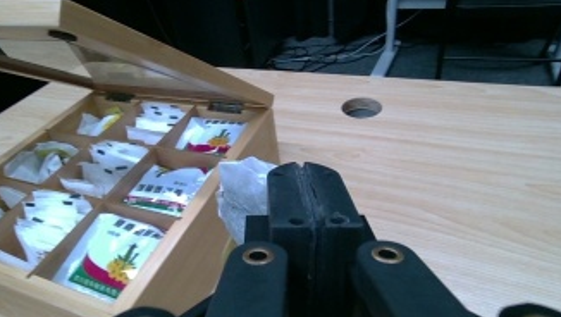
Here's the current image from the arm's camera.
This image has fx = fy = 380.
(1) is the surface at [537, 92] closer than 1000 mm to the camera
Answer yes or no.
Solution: Yes
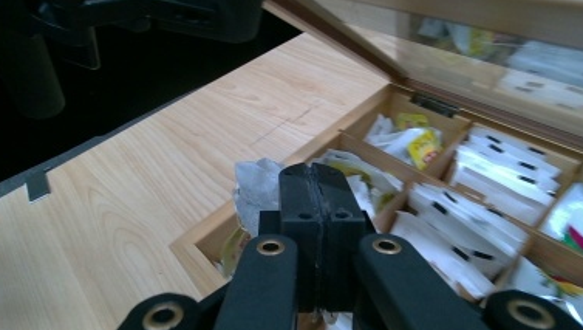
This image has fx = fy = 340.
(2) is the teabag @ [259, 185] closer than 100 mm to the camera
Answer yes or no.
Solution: No
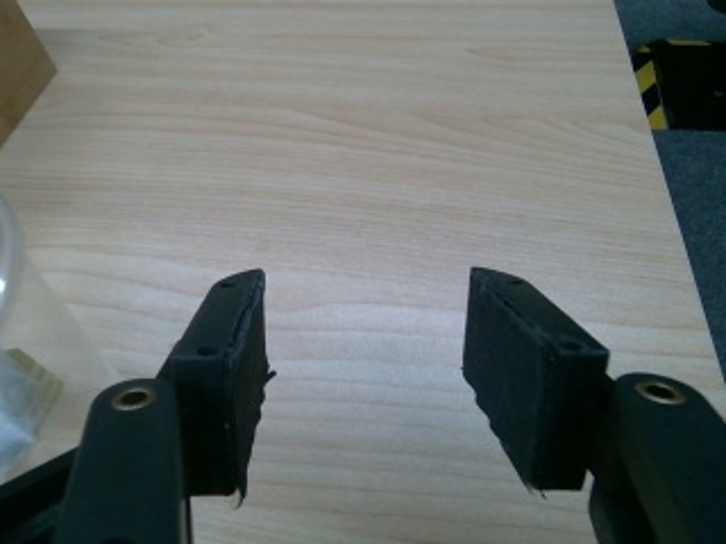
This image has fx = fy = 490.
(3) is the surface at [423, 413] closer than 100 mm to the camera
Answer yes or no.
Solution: No
